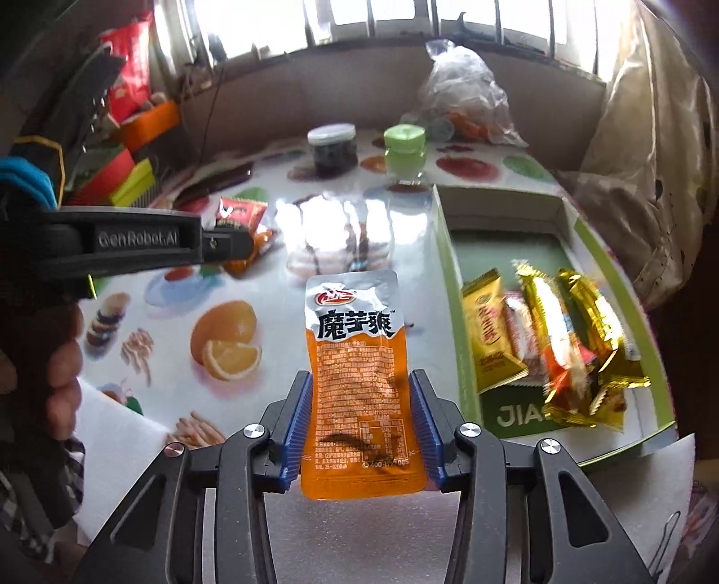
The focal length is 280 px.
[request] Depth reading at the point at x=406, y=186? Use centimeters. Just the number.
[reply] 31.6
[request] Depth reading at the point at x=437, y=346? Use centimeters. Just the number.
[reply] 17.6
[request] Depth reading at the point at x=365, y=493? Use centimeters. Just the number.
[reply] 9.5
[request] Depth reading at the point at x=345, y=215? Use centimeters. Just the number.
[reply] 28.7
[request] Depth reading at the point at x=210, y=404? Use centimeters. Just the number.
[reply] 16.7
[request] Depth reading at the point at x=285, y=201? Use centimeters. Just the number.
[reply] 32.8
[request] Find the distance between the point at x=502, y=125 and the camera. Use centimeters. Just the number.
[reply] 34.4
